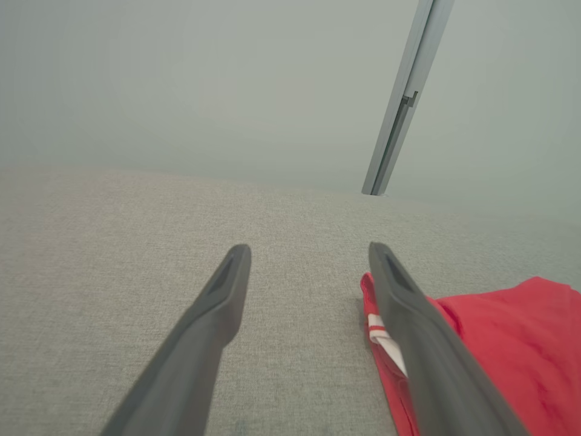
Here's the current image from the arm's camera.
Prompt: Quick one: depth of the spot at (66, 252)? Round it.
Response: Along the camera's viewing axis, the spot at (66, 252) is 26 cm out.

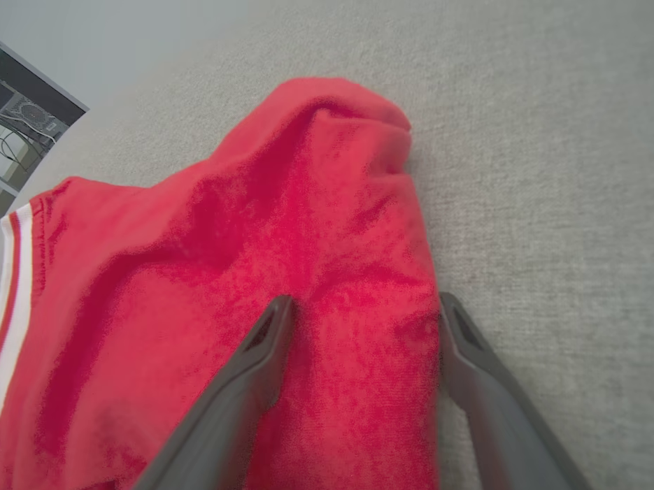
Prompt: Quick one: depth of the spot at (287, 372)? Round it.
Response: Along the camera's viewing axis, the spot at (287, 372) is 10 cm out.

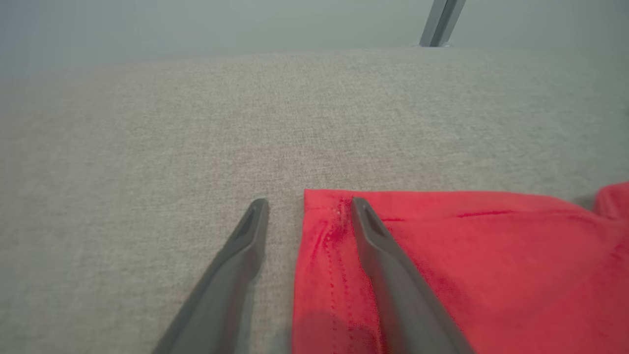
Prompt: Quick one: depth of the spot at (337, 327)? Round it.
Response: Along the camera's viewing axis, the spot at (337, 327) is 7 cm out.

